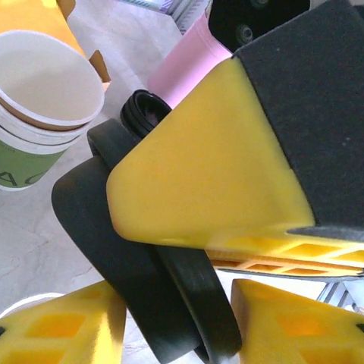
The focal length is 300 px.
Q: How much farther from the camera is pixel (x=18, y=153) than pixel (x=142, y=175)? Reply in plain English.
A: Approximately 175 mm.
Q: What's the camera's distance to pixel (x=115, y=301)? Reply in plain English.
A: Close to 80 mm.
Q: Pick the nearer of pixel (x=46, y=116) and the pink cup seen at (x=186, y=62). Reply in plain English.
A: That's pixel (x=46, y=116).
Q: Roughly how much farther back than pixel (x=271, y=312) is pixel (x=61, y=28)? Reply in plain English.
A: Looks like 343 mm.
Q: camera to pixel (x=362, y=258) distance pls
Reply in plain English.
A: About 62 mm from the camera.
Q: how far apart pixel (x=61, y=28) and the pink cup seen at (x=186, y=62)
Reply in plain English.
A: I'd say 190 mm.
